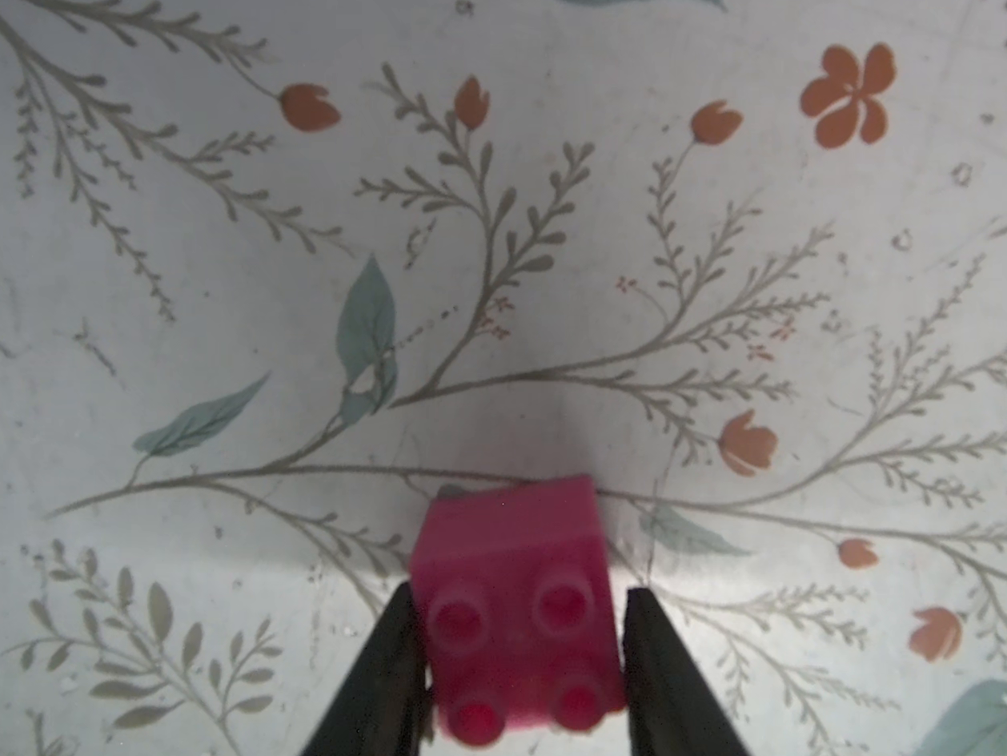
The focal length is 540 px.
**Question:** Quick check: the pink lego brick near (506, 568) wider than 1.9 inches? Format: JSON
**Answer:** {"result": false}

**Question:** How much distance separates the camera from the pink lego brick near (506, 568)? In inches, please. Format: JSON
**Answer:** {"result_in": 3.3}

